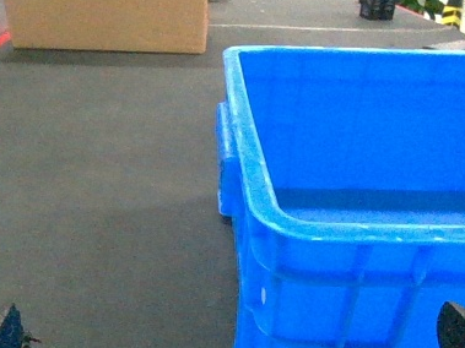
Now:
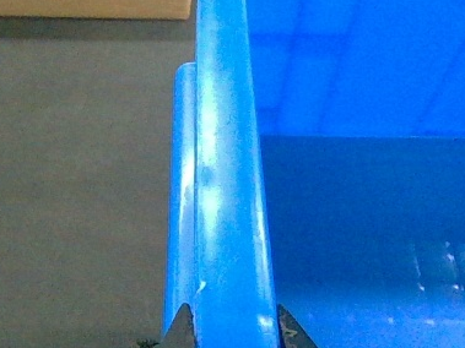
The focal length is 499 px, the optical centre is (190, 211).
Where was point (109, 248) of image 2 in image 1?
[153, 193]
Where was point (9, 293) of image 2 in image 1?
[73, 220]
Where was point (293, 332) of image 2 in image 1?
on the gripper
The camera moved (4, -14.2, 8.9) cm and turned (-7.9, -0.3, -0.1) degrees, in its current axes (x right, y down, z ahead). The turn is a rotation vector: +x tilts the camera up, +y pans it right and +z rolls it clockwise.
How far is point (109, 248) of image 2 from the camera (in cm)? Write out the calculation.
In image 1: (153, 193)
Lens distortion: small
Corrected for the turn = (153, 193) rotated by (7.9, 0.3, 0.1) degrees = (155, 123)
Parallax in y = 123 − 248 = -125 px
Pixels from centre = 123 − 211 = -88 px
Depth = (focal length × move down − pixels from centre × move ahead) ÷ parallax = (499 × (-14.2) − (-88) × 8.9) ÷ (-125) = (-7085.8 − (-783.2)) ÷ (-125) = -6302.6 ÷ (-125) = 50.4 cm
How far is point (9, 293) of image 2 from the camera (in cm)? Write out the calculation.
In image 1: (73, 220)
Lens distortion: small
Corrected for the turn = (73, 220) rotated by (7.9, 0.3, 0.1) degrees = (75, 151)
Parallax in y = 151 − 293 = -142 px
Pixels from centre = 151 − 211 = -60 px
Depth = (focal length × move down − pixels from centre × move ahead) ÷ parallax = (499 × (-14.2) − (-60) × 8.9) ÷ (-142) = (-7085.8 − (-534)) ÷ (-142) = -6551.8 ÷ (-142) = 46.1 cm
